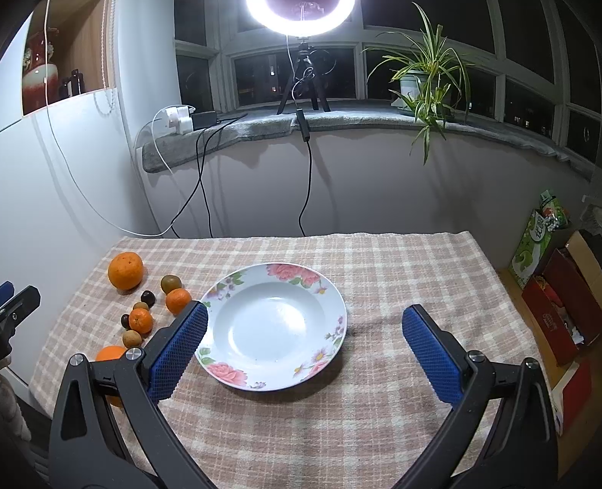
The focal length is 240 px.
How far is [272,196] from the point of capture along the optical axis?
1.815 feet

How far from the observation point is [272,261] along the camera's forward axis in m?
0.38

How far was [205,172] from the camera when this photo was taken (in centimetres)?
53.0

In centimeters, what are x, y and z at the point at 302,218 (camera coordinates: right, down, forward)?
(0.3, -6.5, 58.0)

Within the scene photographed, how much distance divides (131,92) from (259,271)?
2.086 ft

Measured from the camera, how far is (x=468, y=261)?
1.060 feet

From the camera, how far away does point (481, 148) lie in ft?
1.32

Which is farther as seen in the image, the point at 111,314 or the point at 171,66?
the point at 171,66

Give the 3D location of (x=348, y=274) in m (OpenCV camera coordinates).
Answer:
(0.070, 0.044, 0.340)

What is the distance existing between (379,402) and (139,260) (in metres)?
0.42

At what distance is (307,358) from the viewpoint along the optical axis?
0.22 metres

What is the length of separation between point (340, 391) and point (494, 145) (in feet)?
2.00

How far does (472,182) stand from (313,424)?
0.60 metres

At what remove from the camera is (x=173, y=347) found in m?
0.07

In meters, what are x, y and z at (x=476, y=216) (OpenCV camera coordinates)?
(0.481, -0.074, 0.510)

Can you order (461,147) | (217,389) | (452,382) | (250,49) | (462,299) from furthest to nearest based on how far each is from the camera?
(250,49) > (461,147) > (462,299) > (217,389) > (452,382)

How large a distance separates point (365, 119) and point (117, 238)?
66.1 cm

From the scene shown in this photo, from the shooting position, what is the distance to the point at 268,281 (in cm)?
31.2

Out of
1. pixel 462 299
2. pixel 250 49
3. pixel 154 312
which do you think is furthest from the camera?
pixel 250 49

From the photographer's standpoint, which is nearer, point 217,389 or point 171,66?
point 217,389

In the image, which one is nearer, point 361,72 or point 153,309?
point 153,309

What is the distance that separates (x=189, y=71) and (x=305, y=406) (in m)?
1.21

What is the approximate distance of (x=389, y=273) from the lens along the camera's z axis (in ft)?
1.09
